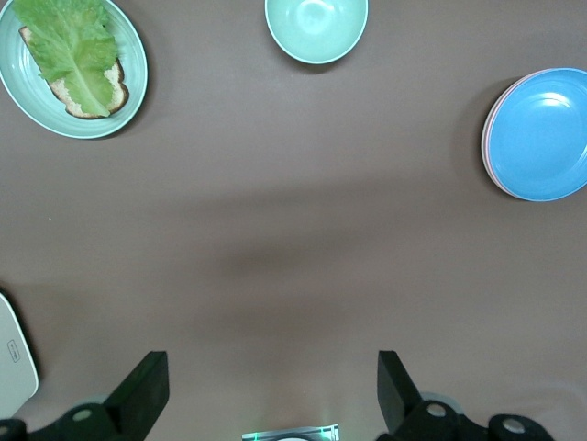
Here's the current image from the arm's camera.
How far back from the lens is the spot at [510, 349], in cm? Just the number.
68.5

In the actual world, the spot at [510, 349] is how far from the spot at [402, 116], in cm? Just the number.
50.0

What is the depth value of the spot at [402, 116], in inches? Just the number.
21.8

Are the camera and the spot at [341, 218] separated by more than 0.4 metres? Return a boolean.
True

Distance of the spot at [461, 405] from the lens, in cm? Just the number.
71.7

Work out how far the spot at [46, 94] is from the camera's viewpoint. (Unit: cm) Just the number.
51.3

